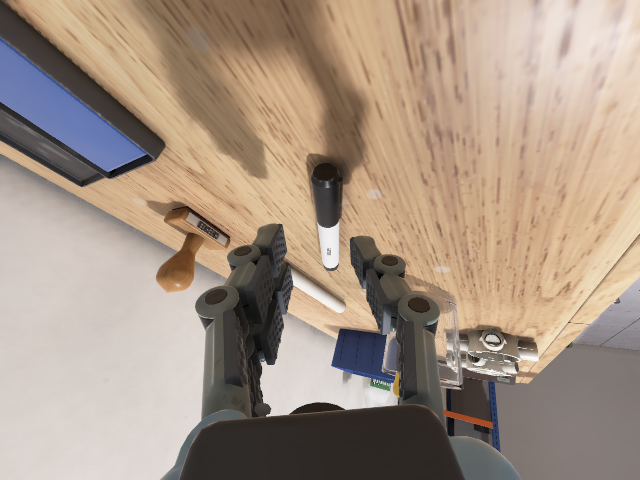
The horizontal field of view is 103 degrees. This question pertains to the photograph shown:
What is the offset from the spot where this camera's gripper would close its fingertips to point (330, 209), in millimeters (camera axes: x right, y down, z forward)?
(7, -32, 24)

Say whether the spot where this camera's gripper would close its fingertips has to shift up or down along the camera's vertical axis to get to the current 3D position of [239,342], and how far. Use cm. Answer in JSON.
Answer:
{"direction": "down", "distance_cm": 1.8}

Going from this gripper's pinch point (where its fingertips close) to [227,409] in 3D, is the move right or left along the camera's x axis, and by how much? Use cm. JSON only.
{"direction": "left", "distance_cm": 2.2}

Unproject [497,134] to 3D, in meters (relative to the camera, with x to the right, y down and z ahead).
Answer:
(0.082, -0.049, 0.118)

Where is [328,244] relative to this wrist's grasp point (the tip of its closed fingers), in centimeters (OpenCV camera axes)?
(0.7, -0.8, 6.8)

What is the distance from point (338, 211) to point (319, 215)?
0.045 feet

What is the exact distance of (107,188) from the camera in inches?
9.97

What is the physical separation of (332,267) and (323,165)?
12.6 centimetres

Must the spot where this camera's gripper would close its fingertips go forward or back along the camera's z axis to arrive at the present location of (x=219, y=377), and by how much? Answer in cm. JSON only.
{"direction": "back", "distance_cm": 8.0}

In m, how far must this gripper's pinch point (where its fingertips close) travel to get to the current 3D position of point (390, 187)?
0.07

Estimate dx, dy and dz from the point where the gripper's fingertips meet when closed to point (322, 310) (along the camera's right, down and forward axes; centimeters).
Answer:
(0.5, 12.5, 35.1)

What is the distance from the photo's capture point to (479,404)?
2804 mm

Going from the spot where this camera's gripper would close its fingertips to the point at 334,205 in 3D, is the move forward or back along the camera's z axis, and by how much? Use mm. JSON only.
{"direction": "forward", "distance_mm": 23}

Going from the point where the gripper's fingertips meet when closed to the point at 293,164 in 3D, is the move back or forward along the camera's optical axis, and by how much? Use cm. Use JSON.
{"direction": "forward", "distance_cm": 2.0}

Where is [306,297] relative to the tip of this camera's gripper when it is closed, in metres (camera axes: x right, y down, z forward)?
(-0.023, 0.087, 0.294)

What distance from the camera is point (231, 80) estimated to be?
0.12 m

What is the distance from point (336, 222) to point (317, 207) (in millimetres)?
23

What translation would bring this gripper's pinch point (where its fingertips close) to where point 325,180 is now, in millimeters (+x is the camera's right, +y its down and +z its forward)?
(3, -46, 3)

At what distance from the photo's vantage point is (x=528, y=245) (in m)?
0.18

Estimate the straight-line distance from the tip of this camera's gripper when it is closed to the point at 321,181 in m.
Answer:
0.05
